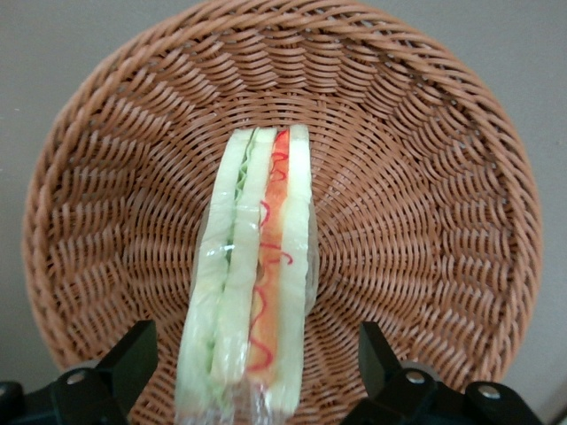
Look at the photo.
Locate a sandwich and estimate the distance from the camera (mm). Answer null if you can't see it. (252, 292), 140 mm
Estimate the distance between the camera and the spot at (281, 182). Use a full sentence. The spot at (281, 182) appears at a camera distance of 166 mm.
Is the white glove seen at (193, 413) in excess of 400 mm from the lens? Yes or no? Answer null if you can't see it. null
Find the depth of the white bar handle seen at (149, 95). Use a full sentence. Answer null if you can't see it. null
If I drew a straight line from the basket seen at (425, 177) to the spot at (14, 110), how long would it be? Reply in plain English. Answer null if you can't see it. Straight-line distance, the basket seen at (425, 177) to the spot at (14, 110): 280 mm.
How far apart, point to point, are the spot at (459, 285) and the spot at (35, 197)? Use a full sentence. A string stretched from the spot at (459, 285) to the spot at (35, 197) would measure 261 mm.
